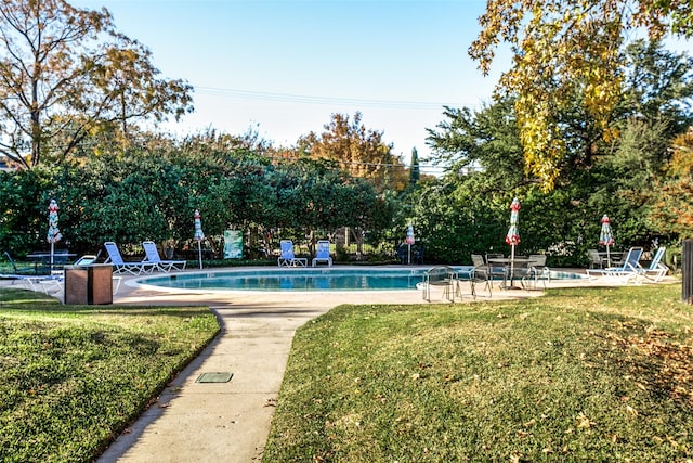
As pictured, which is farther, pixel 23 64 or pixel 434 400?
pixel 23 64

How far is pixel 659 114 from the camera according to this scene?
18719 mm

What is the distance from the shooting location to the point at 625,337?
5.09 metres

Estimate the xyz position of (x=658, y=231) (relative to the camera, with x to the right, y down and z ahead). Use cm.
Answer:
(1010, 0, 1680)

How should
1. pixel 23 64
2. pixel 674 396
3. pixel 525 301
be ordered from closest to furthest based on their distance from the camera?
pixel 674 396
pixel 525 301
pixel 23 64

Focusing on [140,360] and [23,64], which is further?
[23,64]

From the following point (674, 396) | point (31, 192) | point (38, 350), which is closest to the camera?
point (674, 396)

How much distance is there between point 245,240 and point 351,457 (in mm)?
19255

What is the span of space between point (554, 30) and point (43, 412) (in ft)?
19.5

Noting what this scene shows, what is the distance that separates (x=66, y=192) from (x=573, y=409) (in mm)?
18397

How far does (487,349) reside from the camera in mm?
4773

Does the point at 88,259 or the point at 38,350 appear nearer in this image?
the point at 38,350

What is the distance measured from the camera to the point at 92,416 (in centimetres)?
353

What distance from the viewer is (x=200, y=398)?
418 cm

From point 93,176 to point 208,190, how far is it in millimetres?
3975

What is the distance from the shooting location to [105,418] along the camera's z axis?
3539 mm

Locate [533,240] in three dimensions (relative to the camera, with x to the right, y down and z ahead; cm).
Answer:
(694, 32, 1931)

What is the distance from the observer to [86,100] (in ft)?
76.1

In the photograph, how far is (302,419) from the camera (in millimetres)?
3627

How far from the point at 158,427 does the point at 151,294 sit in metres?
7.88

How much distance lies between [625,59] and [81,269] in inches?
372

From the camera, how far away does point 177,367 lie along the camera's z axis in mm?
4945

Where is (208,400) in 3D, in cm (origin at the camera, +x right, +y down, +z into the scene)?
(-109, 134, 412)
